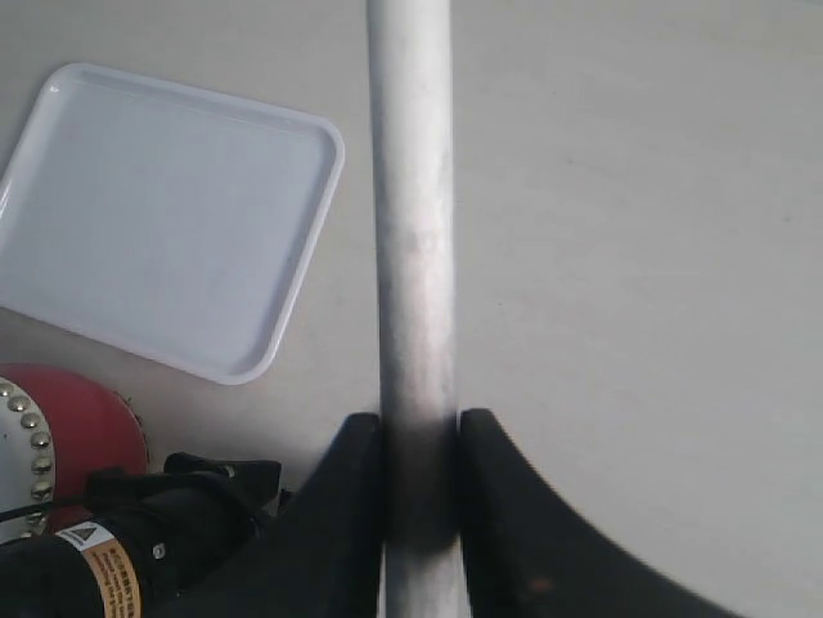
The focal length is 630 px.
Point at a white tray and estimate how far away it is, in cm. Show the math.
Location: (77, 246)
Opposite edges: (112, 345), (202, 90)
Apparent size = √((202 − 112)² + (345 − 90)²) = 270 px
Real size ≈ 20.1 cm
Distance from the camera = focal length × real size ÷ apparent size = 630 × 20.1 ÷ 270 = 46.9 cm
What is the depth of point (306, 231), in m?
0.444
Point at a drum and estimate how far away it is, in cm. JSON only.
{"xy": [71, 426], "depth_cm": 37.1}
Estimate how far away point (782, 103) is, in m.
0.400
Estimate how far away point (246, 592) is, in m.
0.065
